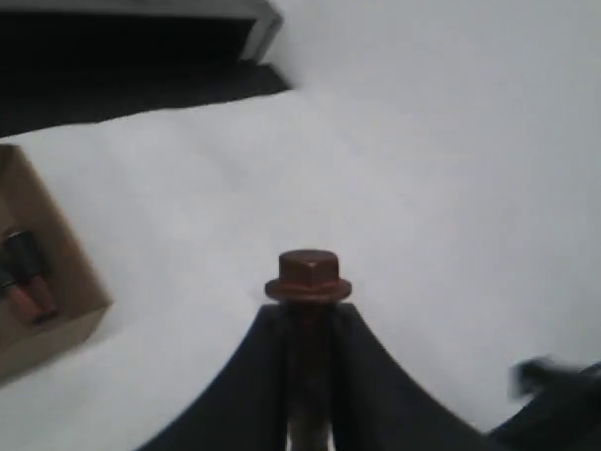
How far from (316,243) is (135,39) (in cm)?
34.2

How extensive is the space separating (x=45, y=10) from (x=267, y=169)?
316 millimetres

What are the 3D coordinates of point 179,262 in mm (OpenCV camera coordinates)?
(-119, 36, 484)

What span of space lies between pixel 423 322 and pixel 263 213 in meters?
0.259

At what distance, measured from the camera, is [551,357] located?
1.964 feet

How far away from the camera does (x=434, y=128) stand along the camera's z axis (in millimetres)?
618

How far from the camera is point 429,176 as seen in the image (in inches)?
25.16

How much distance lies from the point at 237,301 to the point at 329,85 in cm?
36.0

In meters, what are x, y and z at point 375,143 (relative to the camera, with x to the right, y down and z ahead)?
(0.104, -0.114, 0.674)

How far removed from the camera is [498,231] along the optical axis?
0.604m

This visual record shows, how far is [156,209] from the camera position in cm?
50.9

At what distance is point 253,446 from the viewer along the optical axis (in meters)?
0.065

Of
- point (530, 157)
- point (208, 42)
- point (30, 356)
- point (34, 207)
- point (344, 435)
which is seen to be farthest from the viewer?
point (208, 42)

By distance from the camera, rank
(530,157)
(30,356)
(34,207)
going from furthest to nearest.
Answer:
(530,157) > (34,207) > (30,356)

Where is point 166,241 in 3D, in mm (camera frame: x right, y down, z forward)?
(-133, 16, 489)

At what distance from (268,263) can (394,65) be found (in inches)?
12.01

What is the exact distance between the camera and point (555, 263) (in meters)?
0.574

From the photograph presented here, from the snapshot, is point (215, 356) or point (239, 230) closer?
point (215, 356)

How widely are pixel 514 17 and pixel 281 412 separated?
0.560m

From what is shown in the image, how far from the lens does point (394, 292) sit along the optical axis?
670 millimetres

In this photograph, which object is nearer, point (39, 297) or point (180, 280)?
point (39, 297)

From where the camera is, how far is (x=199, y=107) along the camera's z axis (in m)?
0.676

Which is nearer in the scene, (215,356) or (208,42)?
(215,356)
